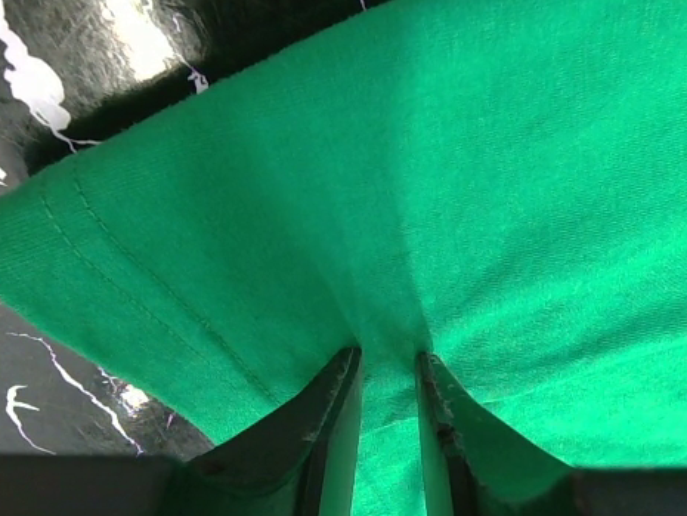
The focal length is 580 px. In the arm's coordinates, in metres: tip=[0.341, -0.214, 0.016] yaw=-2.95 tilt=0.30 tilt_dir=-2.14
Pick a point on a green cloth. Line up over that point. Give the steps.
Green cloth: pixel (571, 169)
Going straight down, the gripper lands at: (386, 364)
Error right in the picture ≈ 0.038 m
Error up in the picture ≈ 0.053 m
Picture right, in the arm's axes = (cos(yaw), sin(yaw)) = (cos(-2.95), sin(-2.95)) = (-0.982, -0.190)
Picture up, in the arm's axes = (-sin(yaw), cos(yaw)) = (0.190, -0.982)
Move = error right × picture right + error up × picture up = 0.038 × (-0.982, -0.190) + 0.053 × (0.190, -0.982) = (-0.027, -0.059) m
Goal = tip + move = (0.341, -0.214) + (-0.027, -0.059) = (0.314, -0.273) m
Length of the move = √((-0.027)² + (-0.059)²) = 0.065 m
Lined up before moving (within 0.02 m)? 0.065 ≥ 0.02, so no
